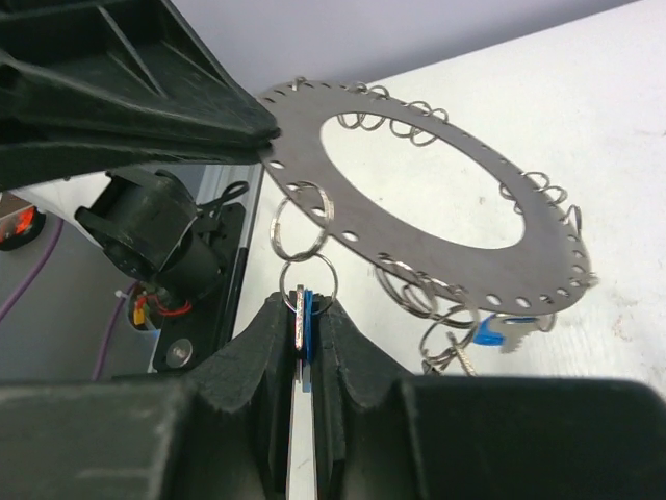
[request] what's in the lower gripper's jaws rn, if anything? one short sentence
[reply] It's gripping a thin blue and silver item that hangs from a metal ring.
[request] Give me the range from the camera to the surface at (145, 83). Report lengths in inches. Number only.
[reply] 6
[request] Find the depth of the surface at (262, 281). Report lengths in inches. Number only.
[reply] 18
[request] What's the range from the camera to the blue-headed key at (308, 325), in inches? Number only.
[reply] 5
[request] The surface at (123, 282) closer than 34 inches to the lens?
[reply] Yes.
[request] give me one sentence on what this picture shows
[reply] Two black grippers are working over a white surface, one at a flat grey plate with a large opening and small metal rings through holes around its edge, the other below it.
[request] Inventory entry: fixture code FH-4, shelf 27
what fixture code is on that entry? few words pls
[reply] Fixture code FH-4
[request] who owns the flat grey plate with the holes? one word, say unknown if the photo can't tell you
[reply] Unknown
